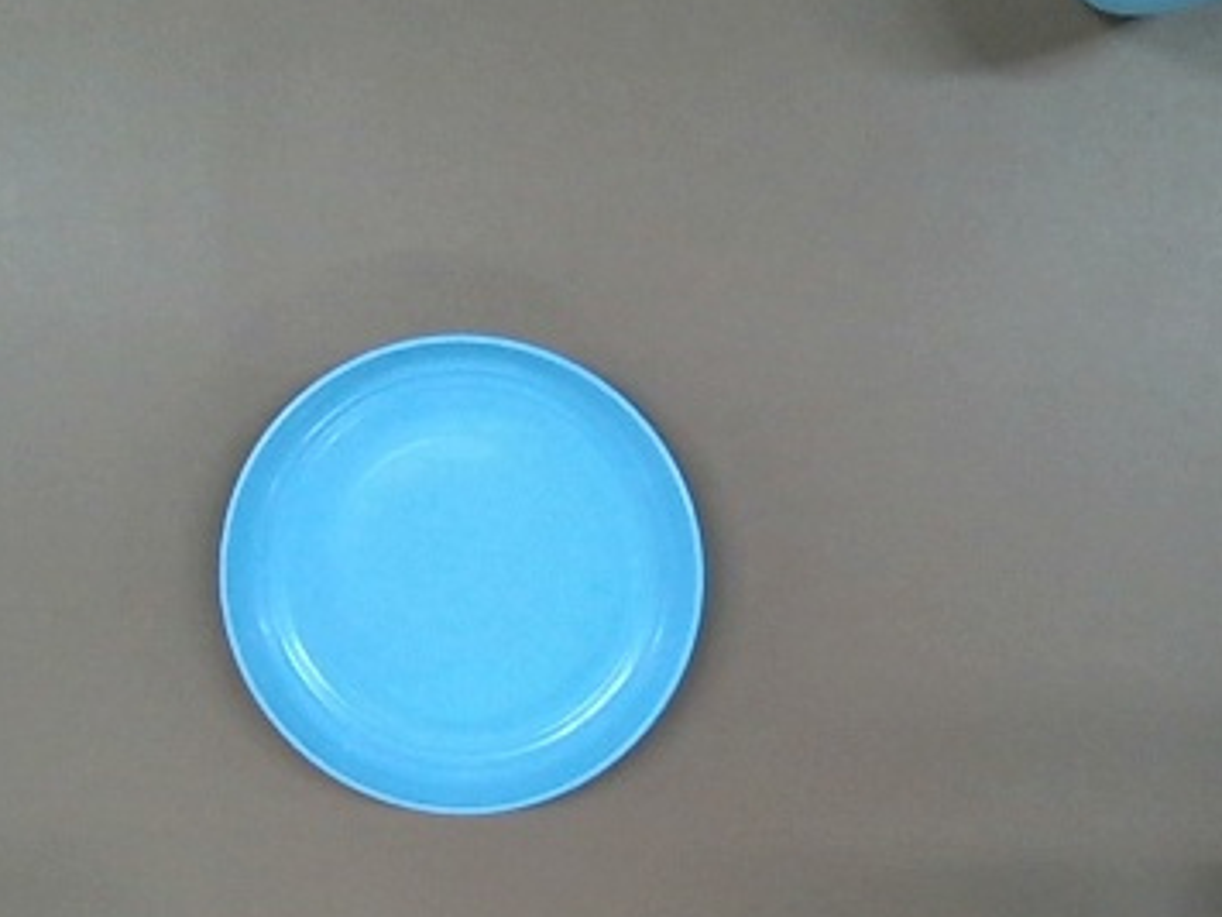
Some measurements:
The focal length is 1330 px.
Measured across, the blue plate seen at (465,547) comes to 0.201 meters.
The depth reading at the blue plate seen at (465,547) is 0.564 meters.
